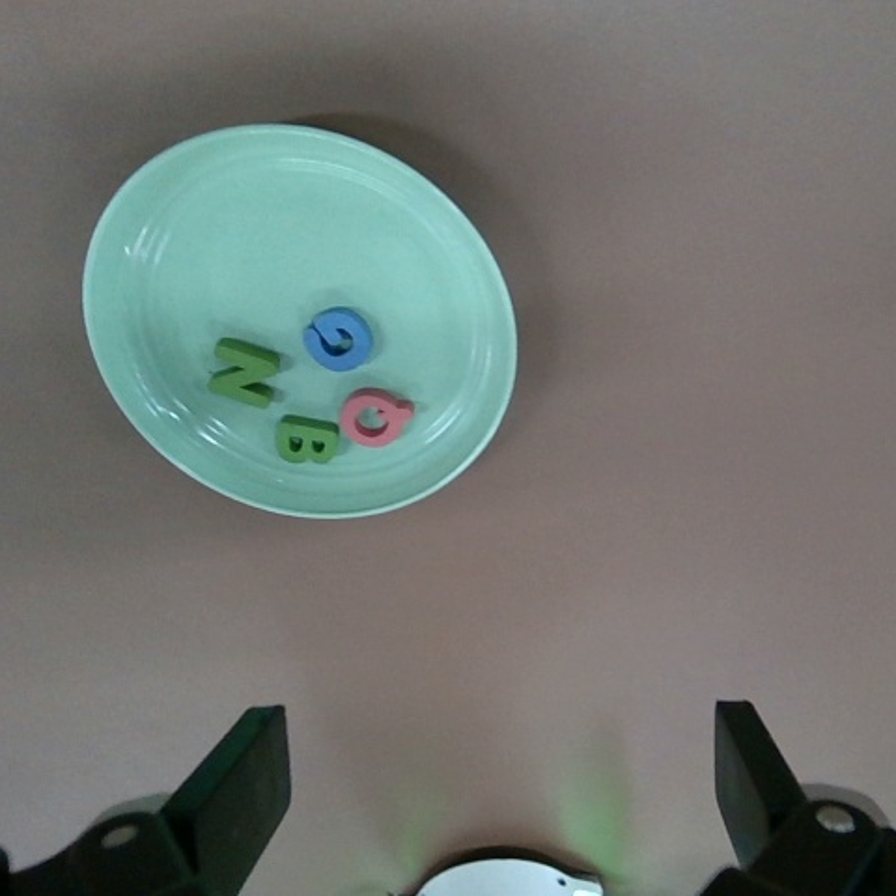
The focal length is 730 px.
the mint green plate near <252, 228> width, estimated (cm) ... 19.5
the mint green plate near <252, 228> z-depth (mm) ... 331
